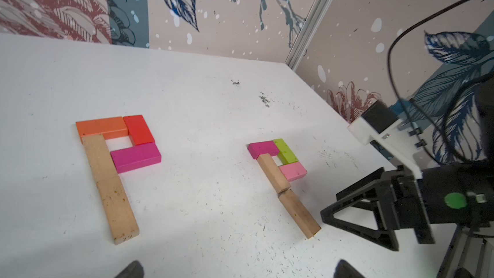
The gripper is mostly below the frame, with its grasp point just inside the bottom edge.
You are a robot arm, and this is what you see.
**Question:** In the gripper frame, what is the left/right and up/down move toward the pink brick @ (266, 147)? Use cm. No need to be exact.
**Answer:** 6 centimeters to the right, then 7 centimeters down

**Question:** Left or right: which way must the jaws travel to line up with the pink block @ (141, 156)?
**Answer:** left

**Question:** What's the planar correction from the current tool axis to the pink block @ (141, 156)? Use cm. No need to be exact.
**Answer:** 14 centimeters to the left, then 3 centimeters down

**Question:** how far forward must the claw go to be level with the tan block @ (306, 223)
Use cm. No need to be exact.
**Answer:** around 17 centimeters

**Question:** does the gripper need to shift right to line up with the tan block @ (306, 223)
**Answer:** yes

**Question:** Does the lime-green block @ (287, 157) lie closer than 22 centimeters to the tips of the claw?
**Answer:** no

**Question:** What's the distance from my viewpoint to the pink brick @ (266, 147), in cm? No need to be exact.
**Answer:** around 39 centimeters

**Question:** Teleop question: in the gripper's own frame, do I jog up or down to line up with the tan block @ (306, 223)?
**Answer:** down

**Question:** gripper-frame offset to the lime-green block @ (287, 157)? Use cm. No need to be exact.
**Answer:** 10 centimeters to the right, then 9 centimeters down, then 29 centimeters forward

